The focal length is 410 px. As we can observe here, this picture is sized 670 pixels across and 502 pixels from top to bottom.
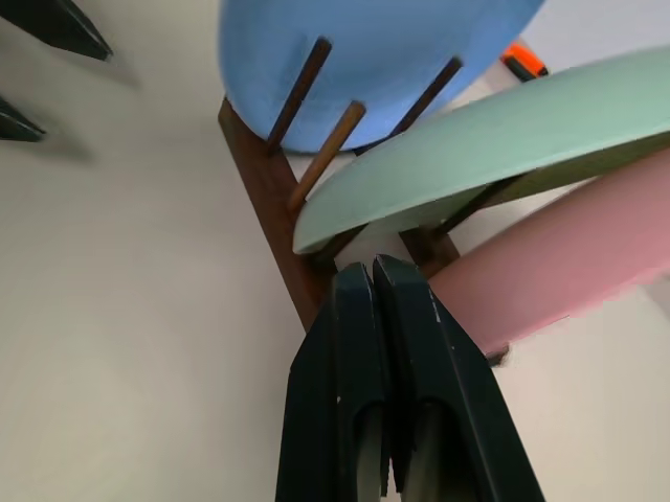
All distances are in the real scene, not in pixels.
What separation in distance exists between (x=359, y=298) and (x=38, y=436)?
0.491 feet

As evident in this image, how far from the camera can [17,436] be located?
0.149 m

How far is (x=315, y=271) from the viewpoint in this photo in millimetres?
225

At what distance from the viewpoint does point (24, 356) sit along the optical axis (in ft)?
0.530

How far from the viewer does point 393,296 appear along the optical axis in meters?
0.074

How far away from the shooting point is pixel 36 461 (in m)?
0.148

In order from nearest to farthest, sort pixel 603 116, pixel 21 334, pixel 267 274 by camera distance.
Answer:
pixel 603 116, pixel 21 334, pixel 267 274

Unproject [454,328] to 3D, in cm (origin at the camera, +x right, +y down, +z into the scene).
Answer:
(2.1, 1.3, 7.0)

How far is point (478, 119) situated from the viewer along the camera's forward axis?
11.2 centimetres

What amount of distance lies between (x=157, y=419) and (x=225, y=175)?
14.2 centimetres

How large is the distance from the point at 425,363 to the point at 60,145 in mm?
223

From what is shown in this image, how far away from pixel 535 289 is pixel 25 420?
18.1cm

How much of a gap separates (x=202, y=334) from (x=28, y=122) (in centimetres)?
11.8

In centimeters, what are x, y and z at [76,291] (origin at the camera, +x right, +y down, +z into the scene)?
(-11.2, 1.8, 18.1)

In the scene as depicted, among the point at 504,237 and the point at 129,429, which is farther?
the point at 129,429

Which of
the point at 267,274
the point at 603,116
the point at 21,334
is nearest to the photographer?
the point at 603,116

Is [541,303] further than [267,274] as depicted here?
No

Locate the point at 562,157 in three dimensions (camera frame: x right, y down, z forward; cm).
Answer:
(5.7, -2.3, 10.1)

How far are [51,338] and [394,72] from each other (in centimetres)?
24.0

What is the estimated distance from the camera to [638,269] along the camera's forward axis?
3.76 inches

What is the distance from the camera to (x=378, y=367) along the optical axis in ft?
0.203

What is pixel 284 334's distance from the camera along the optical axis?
0.720 feet

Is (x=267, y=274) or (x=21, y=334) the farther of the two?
(x=267, y=274)
